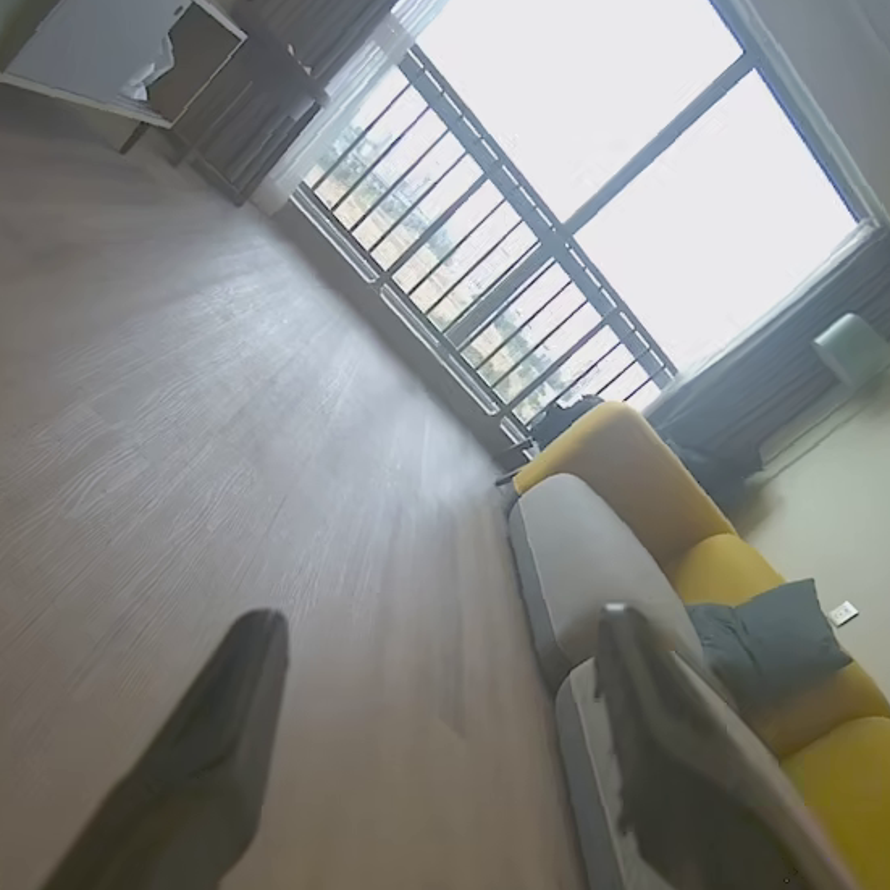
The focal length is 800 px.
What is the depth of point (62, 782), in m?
0.742
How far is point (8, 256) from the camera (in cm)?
133.6
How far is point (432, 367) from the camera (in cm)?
349.9
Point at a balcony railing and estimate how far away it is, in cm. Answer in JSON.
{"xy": [428, 207], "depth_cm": 347.1}
